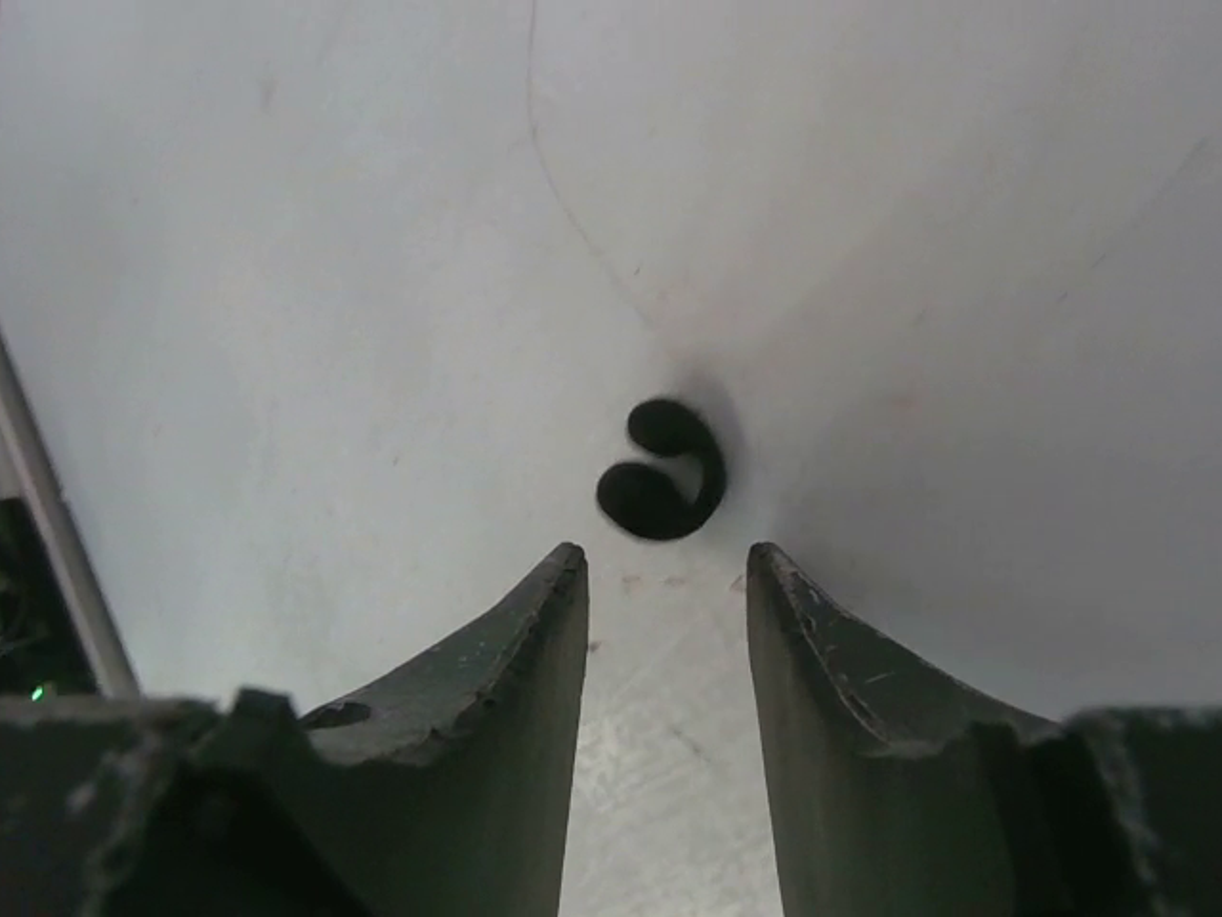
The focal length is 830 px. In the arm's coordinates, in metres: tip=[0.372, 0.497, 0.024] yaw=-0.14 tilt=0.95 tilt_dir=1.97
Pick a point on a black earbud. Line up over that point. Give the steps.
Black earbud: pixel (659, 482)
Where the gripper would land: (704, 545)
Gap right in the image ≈ -0.010 m
Gap up in the image ≈ 0.012 m
Image right, in the arm's axes = (cos(yaw), sin(yaw)) = (cos(-0.14), sin(-0.14)) = (0.990, -0.140)
Image up, in the arm's axes = (-sin(yaw), cos(yaw)) = (0.140, 0.990)
Move = gap right × image right + gap up × image up = -0.010 × (0.990, -0.140) + 0.012 × (0.140, 0.990) = (-0.008, 0.013) m
Goal = tip + move = (0.372, 0.497) + (-0.008, 0.013) = (0.364, 0.510) m
Length of the move = √((-0.008)² + 0.013²) = 0.015 m
Lined up already (within 0.02 m)? 0.015 < 0.02, so yes
